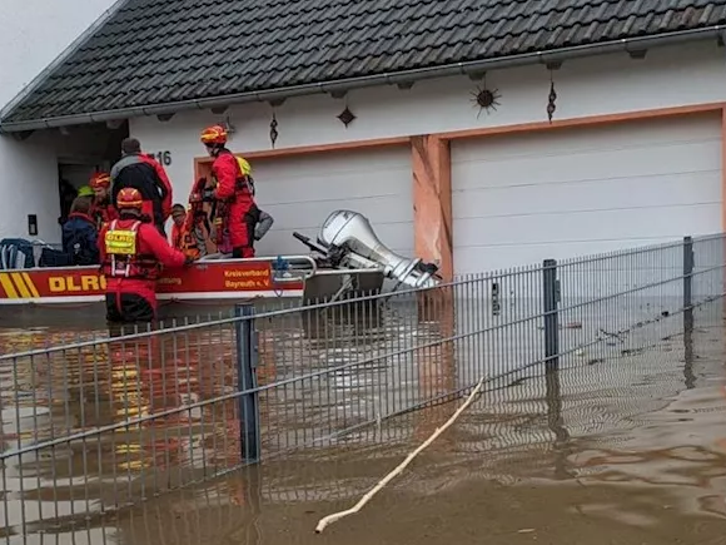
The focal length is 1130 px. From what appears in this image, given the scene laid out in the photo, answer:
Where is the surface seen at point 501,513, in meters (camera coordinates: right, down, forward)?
(0.49, 0.86, 4.15)

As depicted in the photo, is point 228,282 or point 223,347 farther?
point 228,282

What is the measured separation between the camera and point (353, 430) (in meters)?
5.36

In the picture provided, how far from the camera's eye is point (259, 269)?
427 inches

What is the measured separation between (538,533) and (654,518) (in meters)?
0.43

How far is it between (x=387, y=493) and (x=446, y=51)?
862cm

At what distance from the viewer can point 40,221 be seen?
14.9m

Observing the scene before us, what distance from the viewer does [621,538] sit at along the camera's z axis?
12.6 feet

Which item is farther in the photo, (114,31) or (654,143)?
(114,31)

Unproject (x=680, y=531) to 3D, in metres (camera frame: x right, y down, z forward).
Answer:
(1.03, 0.85, 3.89)

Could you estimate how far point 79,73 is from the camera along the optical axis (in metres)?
14.8

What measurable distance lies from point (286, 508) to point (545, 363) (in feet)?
10.3

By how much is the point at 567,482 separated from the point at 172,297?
7131 millimetres

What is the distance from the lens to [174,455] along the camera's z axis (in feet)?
15.5

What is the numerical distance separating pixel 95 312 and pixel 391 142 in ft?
13.1

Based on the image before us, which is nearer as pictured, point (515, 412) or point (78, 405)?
point (78, 405)

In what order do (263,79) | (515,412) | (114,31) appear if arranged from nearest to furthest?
1. (515,412)
2. (263,79)
3. (114,31)

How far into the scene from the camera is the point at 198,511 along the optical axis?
4.17 metres

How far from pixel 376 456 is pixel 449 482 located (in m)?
0.53

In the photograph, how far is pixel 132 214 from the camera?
33.8 feet

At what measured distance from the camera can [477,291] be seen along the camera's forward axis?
6.21 metres

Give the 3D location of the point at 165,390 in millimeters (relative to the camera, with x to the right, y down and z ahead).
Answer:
(-830, 497, 4721)

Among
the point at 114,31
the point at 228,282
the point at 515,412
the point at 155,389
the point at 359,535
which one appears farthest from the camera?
the point at 114,31
